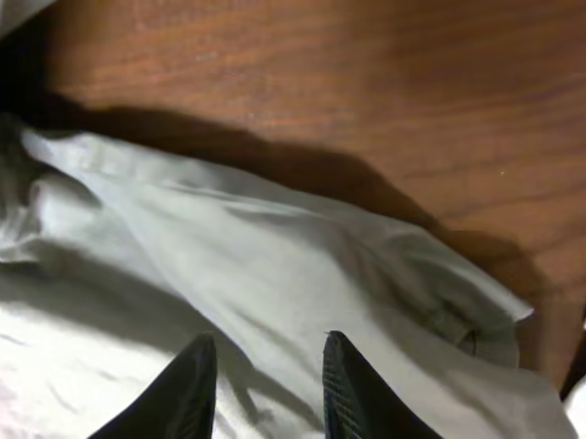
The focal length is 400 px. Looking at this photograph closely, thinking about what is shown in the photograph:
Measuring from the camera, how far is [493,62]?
0.526 feet

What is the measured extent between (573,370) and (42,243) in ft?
0.882

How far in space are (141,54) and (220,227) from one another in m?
0.086

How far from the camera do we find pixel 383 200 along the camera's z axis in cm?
17.9

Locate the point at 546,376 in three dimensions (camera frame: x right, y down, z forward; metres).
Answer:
(0.120, 0.074, 0.193)

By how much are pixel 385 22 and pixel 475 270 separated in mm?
109

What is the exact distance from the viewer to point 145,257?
195mm

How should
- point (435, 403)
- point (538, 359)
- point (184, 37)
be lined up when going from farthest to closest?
point (538, 359)
point (184, 37)
point (435, 403)

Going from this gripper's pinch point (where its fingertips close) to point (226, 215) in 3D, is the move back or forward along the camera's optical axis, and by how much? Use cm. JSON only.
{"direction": "forward", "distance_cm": 7.9}

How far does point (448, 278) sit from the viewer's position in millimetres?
175

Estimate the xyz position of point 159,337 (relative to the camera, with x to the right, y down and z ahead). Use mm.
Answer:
(-68, 60, 197)

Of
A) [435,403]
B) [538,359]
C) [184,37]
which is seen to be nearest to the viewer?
[435,403]

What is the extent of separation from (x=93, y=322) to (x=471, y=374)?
0.572ft

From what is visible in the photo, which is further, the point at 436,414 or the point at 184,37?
the point at 184,37

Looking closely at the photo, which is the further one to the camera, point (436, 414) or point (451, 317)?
point (451, 317)

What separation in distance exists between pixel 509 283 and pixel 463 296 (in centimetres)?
2.5

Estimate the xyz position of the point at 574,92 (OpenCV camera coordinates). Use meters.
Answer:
(0.110, -0.050, 0.160)

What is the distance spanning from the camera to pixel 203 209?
0.175 metres

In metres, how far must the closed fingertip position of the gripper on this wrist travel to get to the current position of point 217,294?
0.091

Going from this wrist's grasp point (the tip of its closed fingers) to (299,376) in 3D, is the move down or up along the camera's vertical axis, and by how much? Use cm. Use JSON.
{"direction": "down", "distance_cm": 3.8}

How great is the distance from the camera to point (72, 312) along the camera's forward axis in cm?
19.7

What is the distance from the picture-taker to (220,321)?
0.189 meters

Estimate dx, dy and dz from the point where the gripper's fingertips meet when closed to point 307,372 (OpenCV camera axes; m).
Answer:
(0.012, 0.035, 0.086)

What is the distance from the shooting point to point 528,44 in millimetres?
157

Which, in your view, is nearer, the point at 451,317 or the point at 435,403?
the point at 435,403

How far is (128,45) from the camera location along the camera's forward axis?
0.568 ft
